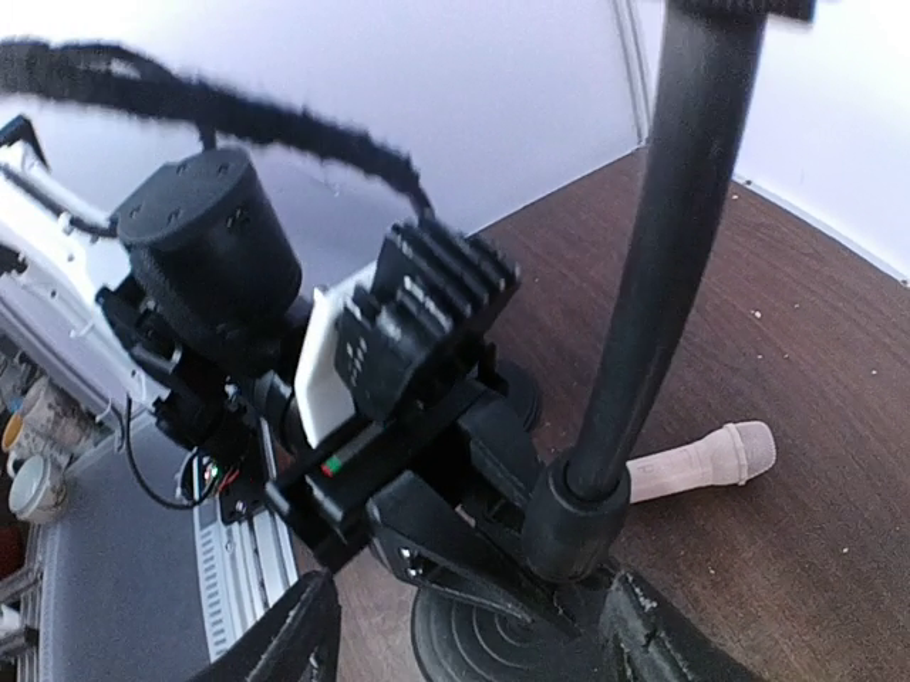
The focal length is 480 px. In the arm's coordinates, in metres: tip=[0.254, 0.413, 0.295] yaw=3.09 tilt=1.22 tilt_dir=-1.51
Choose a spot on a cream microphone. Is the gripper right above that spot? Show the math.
Cream microphone: pixel (731, 455)
Going straight down, the gripper lands at: (585, 677)
Offset right in the picture ~ 0.134 m
Offset up in the picture ~ 0.133 m
Picture right, in the arm's axes = (cos(yaw), sin(yaw)) = (cos(3.09), sin(3.09)) = (-0.999, 0.052)
Picture up, in the arm's axes = (-sin(yaw), cos(yaw)) = (-0.052, -0.999)
Move = offset right * picture right + offset up * picture up = 0.134 * (-0.999, 0.052) + 0.133 * (-0.052, -0.999) = (-0.141, -0.126) m
New position = tip + move = (0.254, 0.413) + (-0.141, -0.126) = (0.113, 0.287) m
Distance to move = sqrt((-0.141)**2 + (-0.126)**2) = 0.189 m
Lined up (within 0.02 m)? 0.189 >= 0.02, so no
